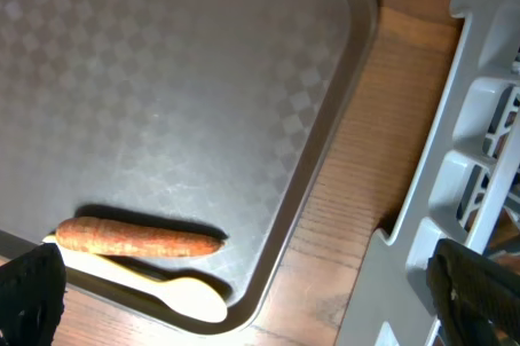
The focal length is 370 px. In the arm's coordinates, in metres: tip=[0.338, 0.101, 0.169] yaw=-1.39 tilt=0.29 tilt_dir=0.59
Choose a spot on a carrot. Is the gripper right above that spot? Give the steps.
Carrot: pixel (91, 235)
Going straight down, the gripper lands at: (269, 145)
Gap right in the image: about -0.130 m
Gap up in the image: about -0.068 m
Image right, in the arm's axes = (cos(yaw), sin(yaw)) = (cos(-1.39), sin(-1.39)) = (0.180, -0.984)
Image up, in the arm's axes = (-sin(yaw), cos(yaw)) = (0.984, 0.180)
Move = gap right * image right + gap up * image up = -0.130 * (0.180, -0.984) + (-0.068) * (0.984, 0.180) = (-0.090, 0.116) m
Goal = tip + move = (0.338, 0.101) + (-0.090, 0.116) = (0.248, 0.217) m
Length of the move = sqrt((-0.090)^2 + 0.116^2) = 0.147 m
Lined up (within 0.02 m)? 0.147 >= 0.02, so no
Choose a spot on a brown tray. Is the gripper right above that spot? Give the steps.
Brown tray: pixel (119, 69)
Going straight down, the gripper lands at: (269, 145)
Gap right in the image: about -0.111 m
Gap up in the image: about 0.054 m
Image right, in the arm's axes = (cos(yaw), sin(yaw)) = (cos(-1.39), sin(-1.39)) = (0.180, -0.984)
Image up, in the arm's axes = (-sin(yaw), cos(yaw)) = (0.984, 0.180)
Move = gap right * image right + gap up * image up = -0.111 * (0.180, -0.984) + 0.054 * (0.984, 0.180) = (0.033, 0.119) m
Goal = tip + move = (0.338, 0.101) + (0.033, 0.119) = (0.371, 0.220) m
Length of the move = sqrt(0.033^2 + 0.119^2) = 0.123 m
Lined up (within 0.02 m)? 0.123 >= 0.02, so no
